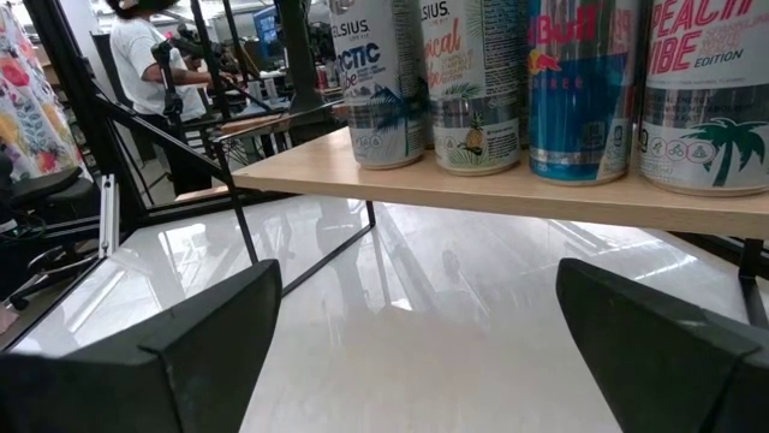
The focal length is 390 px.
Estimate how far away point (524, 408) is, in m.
0.266
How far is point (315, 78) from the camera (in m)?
0.671
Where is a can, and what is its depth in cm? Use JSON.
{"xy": [583, 30], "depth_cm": 18.3}
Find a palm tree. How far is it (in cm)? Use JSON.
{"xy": [727, 134], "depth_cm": 16.5}
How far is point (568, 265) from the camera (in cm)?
10.2
